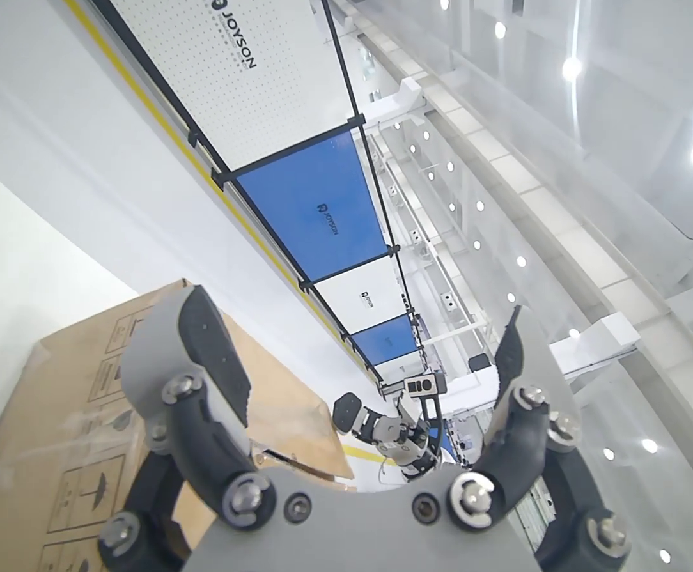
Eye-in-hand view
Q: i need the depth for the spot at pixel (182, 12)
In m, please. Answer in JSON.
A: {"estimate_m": 1.55}
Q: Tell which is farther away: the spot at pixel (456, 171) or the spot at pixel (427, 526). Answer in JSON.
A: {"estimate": "spot at pixel (456, 171)"}
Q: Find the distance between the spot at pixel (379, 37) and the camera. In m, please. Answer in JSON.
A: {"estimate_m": 7.93}
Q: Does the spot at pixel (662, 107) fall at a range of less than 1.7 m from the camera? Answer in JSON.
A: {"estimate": false}
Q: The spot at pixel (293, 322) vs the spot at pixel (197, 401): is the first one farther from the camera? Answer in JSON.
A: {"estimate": true}
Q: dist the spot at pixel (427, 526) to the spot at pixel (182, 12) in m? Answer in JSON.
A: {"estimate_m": 2.27}
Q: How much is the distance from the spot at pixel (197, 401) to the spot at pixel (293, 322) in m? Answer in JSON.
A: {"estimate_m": 2.69}
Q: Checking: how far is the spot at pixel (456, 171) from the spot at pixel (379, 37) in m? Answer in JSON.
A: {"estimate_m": 4.08}
